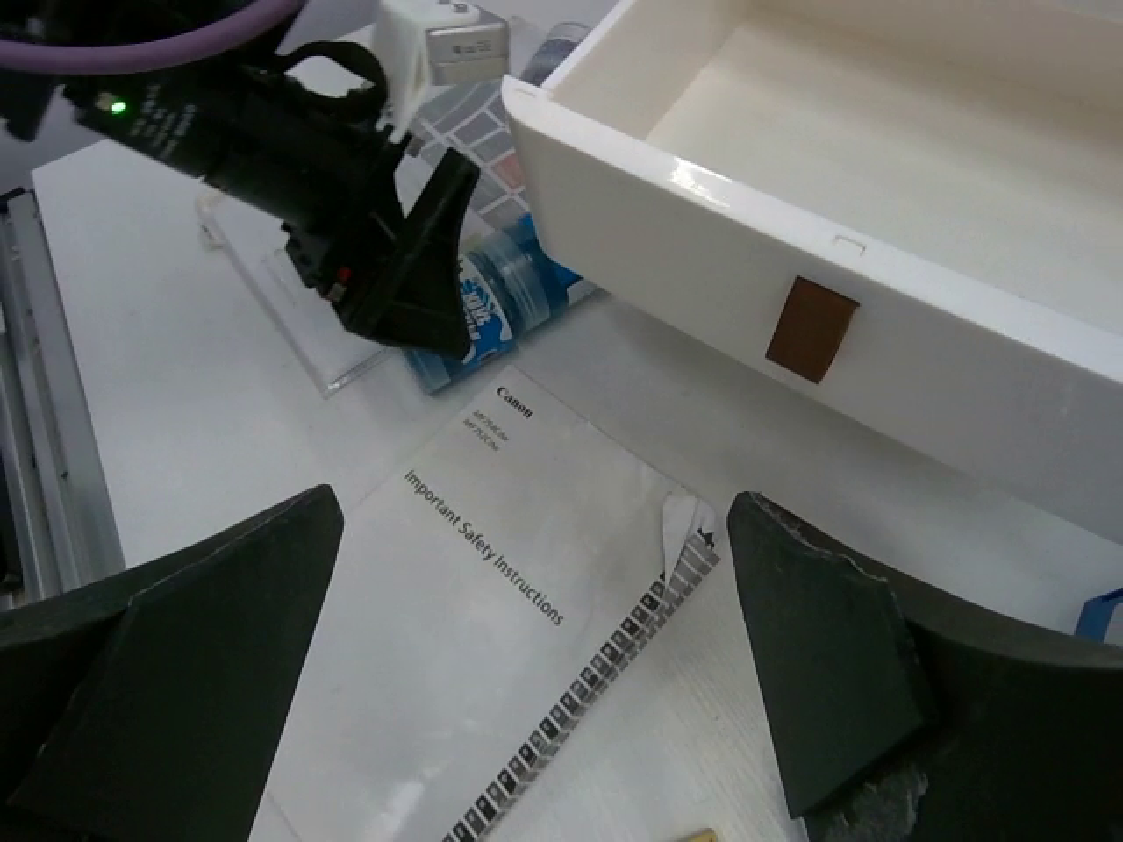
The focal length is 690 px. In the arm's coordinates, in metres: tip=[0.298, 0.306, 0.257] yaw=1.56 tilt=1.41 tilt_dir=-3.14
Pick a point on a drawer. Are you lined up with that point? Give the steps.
Drawer: at (902, 158)
Where the gripper would land, going straight down: (590, 679)
Error right in the picture ≈ 0.142 m
Error up in the picture ≈ 0.182 m
Picture right, in the arm's axes = (cos(yaw), sin(yaw)) = (cos(1.56), sin(1.56)) = (0.011, 1.000)
Picture up, in the arm's axes = (-sin(yaw), cos(yaw)) = (-1.000, 0.011)
Move = error right × picture right + error up × picture up = 0.142 × (0.011, 1.000) + 0.182 × (-1.000, 0.011) = (-0.180, 0.144) m
Target = tip + move = (0.298, 0.306) + (-0.180, 0.144) = (0.118, 0.450) m
Distance to move = √((-0.180)² + 0.144²) = 0.231 m
Lined up (within 0.02 m)? 0.231 ≥ 0.02, so no
